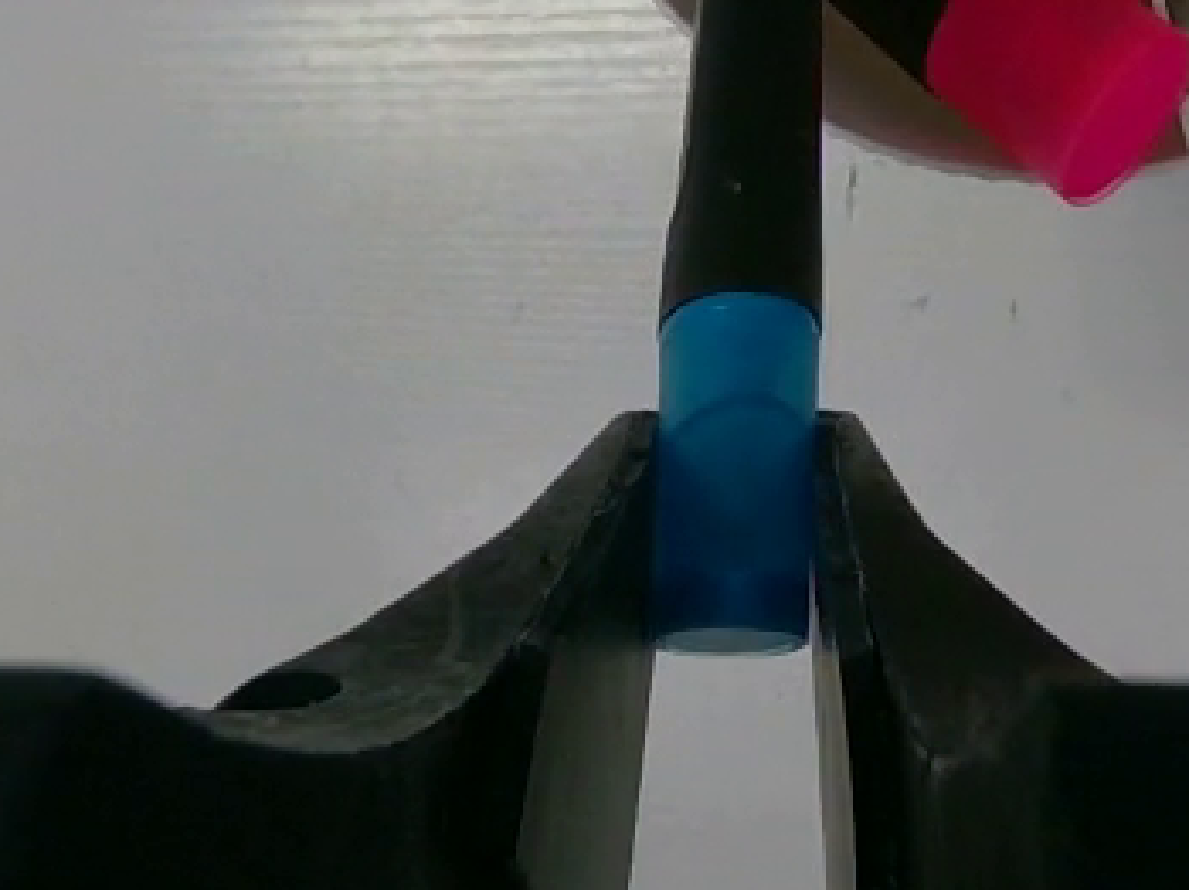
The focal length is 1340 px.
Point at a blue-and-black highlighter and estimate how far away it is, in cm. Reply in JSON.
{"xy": [752, 42], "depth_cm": 15.2}
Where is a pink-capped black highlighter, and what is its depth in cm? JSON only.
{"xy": [980, 5], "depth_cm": 18.6}
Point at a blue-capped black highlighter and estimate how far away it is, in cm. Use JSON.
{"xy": [749, 191], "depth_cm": 14.1}
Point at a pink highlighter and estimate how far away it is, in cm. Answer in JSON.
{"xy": [1031, 52], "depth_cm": 18.0}
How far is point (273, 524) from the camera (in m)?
0.349
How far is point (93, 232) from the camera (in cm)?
34.0
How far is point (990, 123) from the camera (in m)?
0.187
